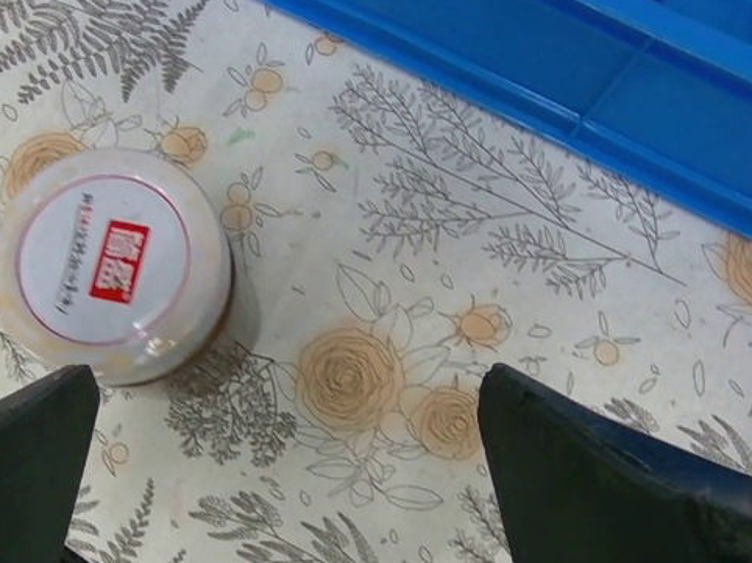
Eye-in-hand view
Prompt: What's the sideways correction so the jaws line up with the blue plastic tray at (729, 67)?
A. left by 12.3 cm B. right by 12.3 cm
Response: B

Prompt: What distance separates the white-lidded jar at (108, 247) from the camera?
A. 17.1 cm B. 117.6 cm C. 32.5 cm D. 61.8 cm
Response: A

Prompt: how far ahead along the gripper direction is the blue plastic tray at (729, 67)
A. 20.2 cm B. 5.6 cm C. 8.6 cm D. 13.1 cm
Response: C

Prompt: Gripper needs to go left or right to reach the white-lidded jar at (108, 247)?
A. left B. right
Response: A

